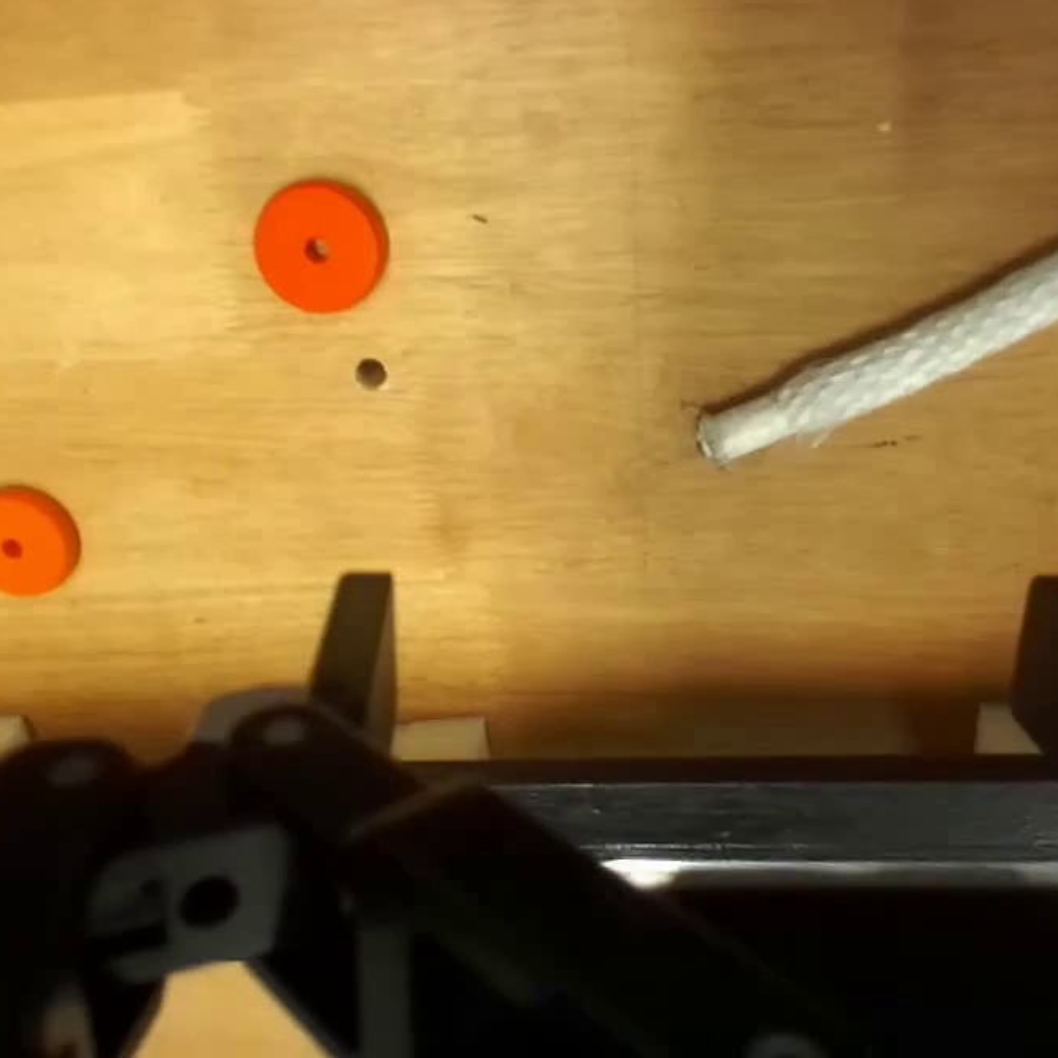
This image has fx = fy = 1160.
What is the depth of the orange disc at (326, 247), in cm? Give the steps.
Physical size: about 3.8 cm
Edge pixels: (254, 247), (386, 247)
Size in the image = 386 - 254 = 132 px
Depth = focal length * physical size / size in the image = 1160 * 3.8 / 132 = 33.4 cm
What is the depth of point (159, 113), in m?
0.328
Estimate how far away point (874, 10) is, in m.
0.293
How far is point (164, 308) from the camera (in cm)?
35.2
